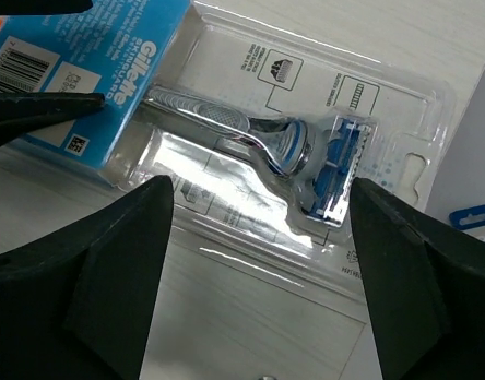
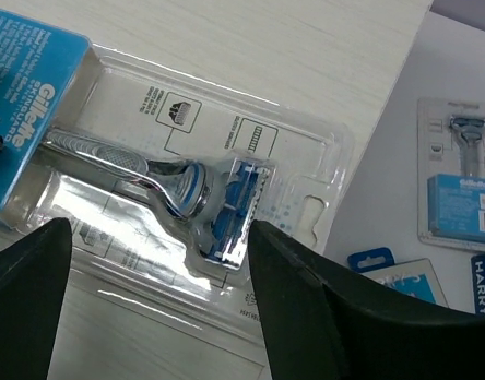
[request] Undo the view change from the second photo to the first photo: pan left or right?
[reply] right
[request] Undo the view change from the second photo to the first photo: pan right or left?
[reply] right
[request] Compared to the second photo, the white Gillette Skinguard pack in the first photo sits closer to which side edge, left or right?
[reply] right
